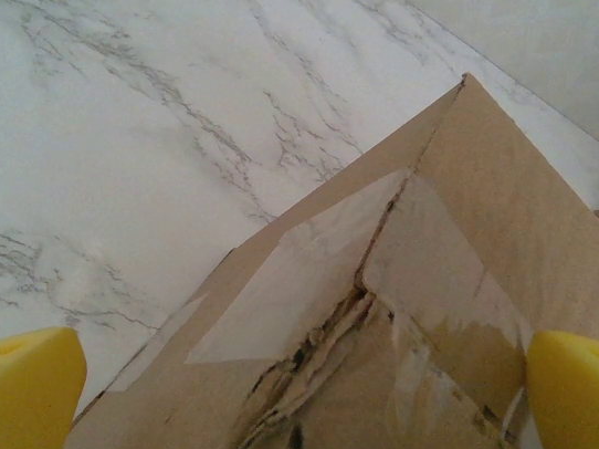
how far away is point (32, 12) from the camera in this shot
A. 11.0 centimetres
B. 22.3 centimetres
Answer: B
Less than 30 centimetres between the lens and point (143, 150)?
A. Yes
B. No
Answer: A
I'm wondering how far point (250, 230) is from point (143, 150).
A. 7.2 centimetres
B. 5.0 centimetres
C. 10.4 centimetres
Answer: A
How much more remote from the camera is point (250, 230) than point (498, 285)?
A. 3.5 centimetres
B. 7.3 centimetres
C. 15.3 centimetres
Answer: C
